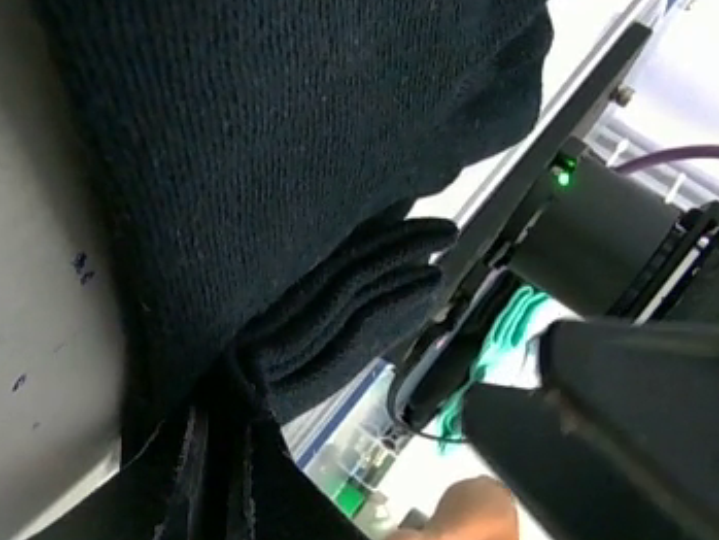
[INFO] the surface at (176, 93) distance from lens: 8 cm
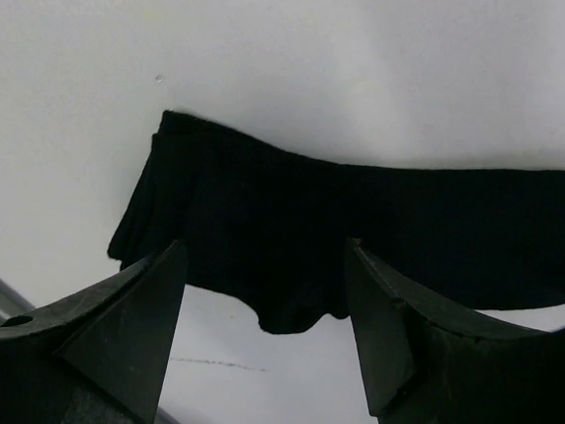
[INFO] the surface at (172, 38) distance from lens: 14 cm
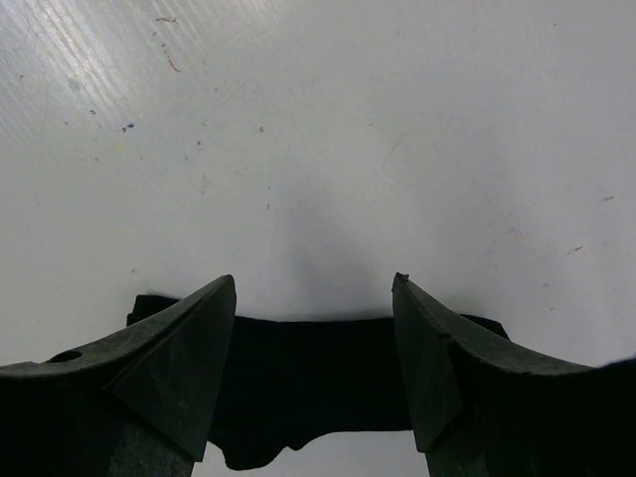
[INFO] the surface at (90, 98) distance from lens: 18 cm
